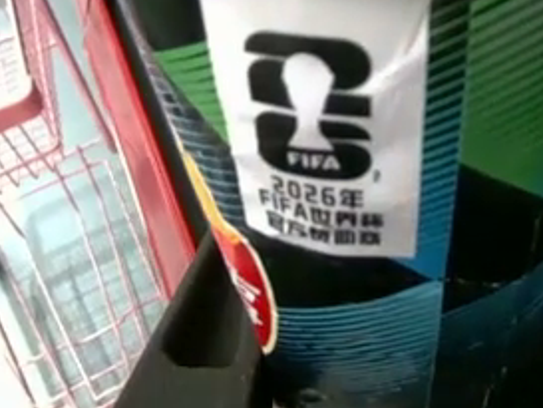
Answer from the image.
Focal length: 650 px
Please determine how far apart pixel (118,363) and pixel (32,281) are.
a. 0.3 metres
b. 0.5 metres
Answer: a. 0.3 metres
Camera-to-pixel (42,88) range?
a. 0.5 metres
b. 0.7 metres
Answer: b. 0.7 metres
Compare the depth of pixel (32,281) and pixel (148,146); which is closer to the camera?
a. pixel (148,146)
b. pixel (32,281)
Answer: a. pixel (148,146)
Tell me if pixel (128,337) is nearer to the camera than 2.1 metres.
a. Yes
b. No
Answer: a. Yes
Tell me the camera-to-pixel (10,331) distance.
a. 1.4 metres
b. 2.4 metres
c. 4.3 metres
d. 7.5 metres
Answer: a. 1.4 metres
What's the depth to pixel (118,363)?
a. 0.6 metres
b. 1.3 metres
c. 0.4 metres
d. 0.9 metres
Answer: b. 1.3 metres
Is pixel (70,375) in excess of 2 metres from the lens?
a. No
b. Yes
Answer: a. No
